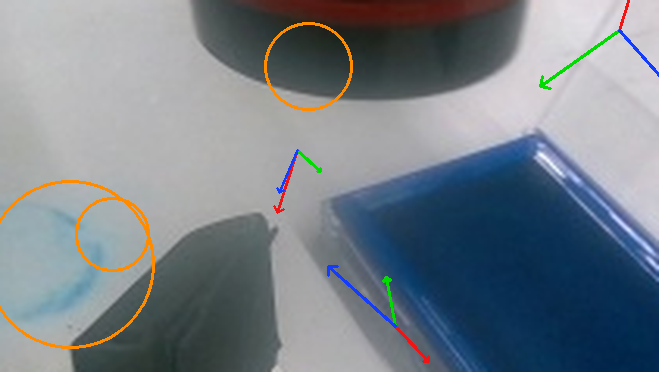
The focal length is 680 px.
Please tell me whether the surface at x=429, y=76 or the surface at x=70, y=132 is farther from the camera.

surface at x=70, y=132

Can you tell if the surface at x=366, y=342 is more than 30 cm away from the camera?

No

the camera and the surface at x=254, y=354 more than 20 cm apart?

No

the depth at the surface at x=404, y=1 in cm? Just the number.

8.6

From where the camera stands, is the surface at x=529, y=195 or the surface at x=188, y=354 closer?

surface at x=188, y=354

